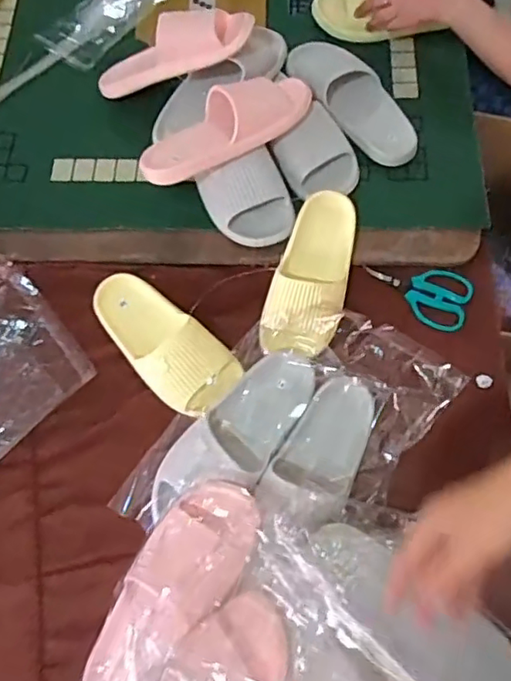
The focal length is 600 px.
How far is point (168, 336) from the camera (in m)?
0.75
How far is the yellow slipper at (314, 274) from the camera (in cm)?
80.7
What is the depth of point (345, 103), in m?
0.88
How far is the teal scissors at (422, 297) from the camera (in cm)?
84.1
